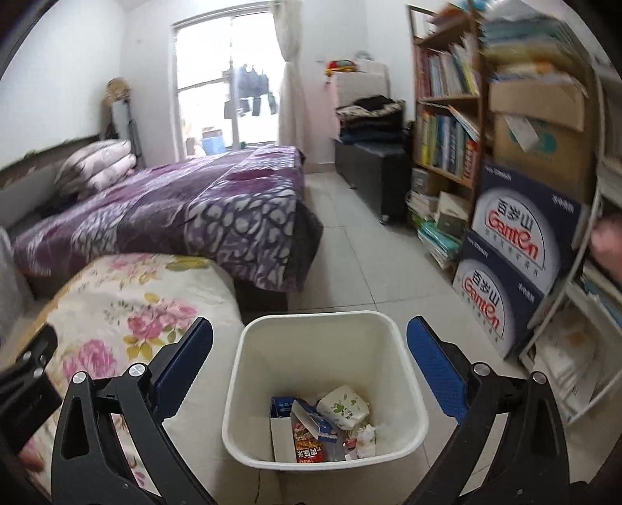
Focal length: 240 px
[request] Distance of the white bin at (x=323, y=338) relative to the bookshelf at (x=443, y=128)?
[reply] Approximately 95 centimetres.
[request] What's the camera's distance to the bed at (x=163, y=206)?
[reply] Approximately 59 centimetres.
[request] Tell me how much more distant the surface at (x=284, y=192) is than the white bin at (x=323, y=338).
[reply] Approximately 26 centimetres.
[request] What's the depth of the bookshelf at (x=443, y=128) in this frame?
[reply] Approximately 79 centimetres.
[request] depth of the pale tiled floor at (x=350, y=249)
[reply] Approximately 106 centimetres.
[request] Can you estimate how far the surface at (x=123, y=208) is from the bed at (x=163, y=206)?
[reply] Approximately 22 centimetres.
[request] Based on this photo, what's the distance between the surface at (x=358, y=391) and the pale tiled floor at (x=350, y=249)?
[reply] Approximately 71 centimetres.
